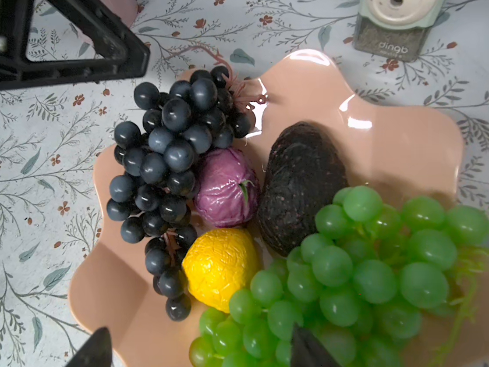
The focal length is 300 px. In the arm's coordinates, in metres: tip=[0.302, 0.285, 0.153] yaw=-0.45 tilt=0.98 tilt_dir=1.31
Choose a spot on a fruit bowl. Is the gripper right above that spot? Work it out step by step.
Fruit bowl: pixel (389, 111)
Where the gripper would land: (238, 344)
Gap right in the picture ≈ 0.109 m
Gap up in the picture ≈ 0.125 m
Picture right, in the arm's axes = (cos(yaw), sin(yaw)) = (cos(-0.45), sin(-0.45)) = (0.900, -0.435)
Picture up, in the arm's axes = (-sin(yaw), cos(yaw)) = (0.435, 0.900)
Move = gap right × picture right + gap up × picture up = 0.109 × (0.900, -0.435) + 0.125 × (0.435, 0.900) = (0.152, 0.065) m
Target = tip + move = (0.302, 0.285) + (0.152, 0.065) = (0.454, 0.350) m
Distance to move = √(0.152² + 0.065²) = 0.165 m
Lined up (within 0.02 m)? 0.165 ≥ 0.02, so no
